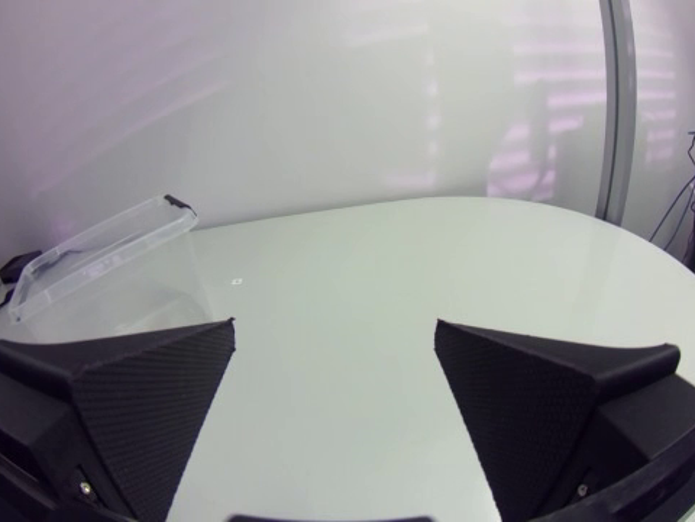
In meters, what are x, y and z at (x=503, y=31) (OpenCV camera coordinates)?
(0.365, -0.520, 0.559)

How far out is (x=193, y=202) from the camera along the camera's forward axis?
2.528 ft

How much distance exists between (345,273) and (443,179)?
392 mm

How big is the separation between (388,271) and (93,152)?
0.840 meters

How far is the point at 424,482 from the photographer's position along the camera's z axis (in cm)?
23.4

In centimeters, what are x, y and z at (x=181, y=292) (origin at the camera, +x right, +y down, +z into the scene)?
(-22.3, 4.4, 40.4)

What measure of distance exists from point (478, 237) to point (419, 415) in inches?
14.68

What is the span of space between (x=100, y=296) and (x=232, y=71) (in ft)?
1.796

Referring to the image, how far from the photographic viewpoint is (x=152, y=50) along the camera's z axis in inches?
21.84

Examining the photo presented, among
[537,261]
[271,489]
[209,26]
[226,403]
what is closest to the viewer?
[271,489]

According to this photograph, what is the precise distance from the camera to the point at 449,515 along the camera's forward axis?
201 mm

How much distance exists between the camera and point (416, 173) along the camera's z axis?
0.748m

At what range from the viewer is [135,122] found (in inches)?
25.46

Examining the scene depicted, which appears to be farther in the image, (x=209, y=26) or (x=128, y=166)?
(x=128, y=166)

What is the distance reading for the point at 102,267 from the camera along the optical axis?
302 mm

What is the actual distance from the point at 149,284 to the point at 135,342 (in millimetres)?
359

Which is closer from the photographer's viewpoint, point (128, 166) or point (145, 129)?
point (145, 129)

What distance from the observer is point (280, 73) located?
2.027 feet

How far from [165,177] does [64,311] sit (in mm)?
533

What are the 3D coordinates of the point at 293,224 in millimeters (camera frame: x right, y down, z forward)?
(-121, -82, 726)

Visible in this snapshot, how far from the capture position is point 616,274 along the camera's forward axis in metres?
0.402

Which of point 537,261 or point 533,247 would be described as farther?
point 533,247

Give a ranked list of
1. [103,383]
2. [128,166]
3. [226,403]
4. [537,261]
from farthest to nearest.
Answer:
[128,166]
[537,261]
[226,403]
[103,383]
